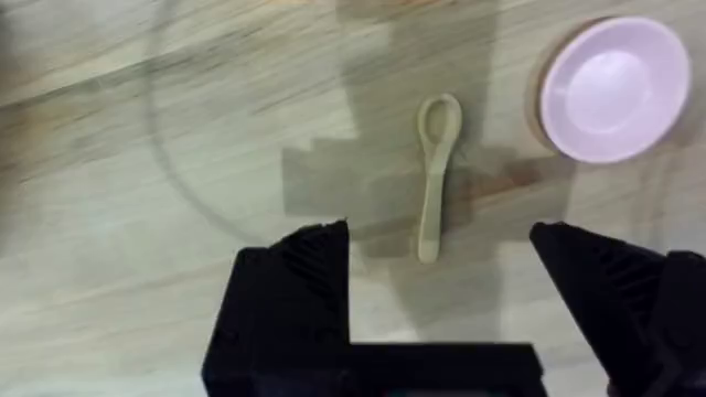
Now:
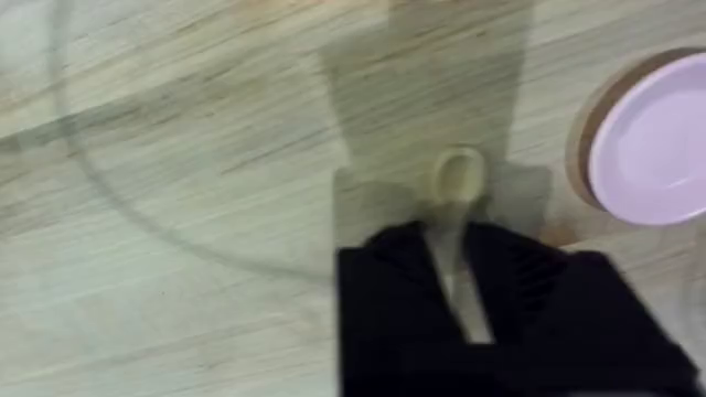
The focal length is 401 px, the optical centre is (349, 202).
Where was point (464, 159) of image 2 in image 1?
[444, 104]
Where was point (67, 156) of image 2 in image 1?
[133, 96]
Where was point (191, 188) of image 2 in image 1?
[226, 125]
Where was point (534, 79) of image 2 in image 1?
[495, 40]
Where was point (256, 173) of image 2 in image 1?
[278, 114]
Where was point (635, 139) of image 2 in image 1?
[579, 89]
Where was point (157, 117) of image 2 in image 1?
[204, 65]
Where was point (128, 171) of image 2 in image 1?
[178, 110]
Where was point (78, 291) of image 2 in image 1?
[127, 217]
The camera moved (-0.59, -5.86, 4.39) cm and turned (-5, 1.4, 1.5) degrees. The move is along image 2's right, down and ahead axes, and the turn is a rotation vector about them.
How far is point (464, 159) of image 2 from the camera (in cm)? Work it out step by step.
Match in image 1: (444, 104)
Lens distortion: small
Without the rotation = (444, 104) rotated by (5, -1.4, -1.5) degrees = (433, 64)
Disparity in y = 64 − 159 = -95 px
Pixels from centre = 64 − 202 = -138 px
Depth = (focal length × move down − pixels from centre × move ahead) ÷ disparity = (401 × (-5.86) − (-138) × 4.39) ÷ (-95) = (-2349.86 − (-605.82)) ÷ (-95) = -1744.04 ÷ (-95) = 18.4 cm
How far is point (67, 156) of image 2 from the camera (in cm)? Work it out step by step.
Match in image 1: (133, 96)
Lens distortion: small
Without the rotation = (133, 96) rotated by (5, -1.4, -1.5) degrees = (111, 62)
Disparity in y = 62 − 156 = -94 px
Pixels from centre = 62 − 202 = -140 px
Depth = (focal length × move down − pixels from centre × move ahead) ÷ disparity = (401 × (-5.86) − (-140) × 4.39) ÷ (-94) = (-2349.86 − (-614.6)) ÷ (-94) = -1735.26 ÷ (-94) = 18.5 cm
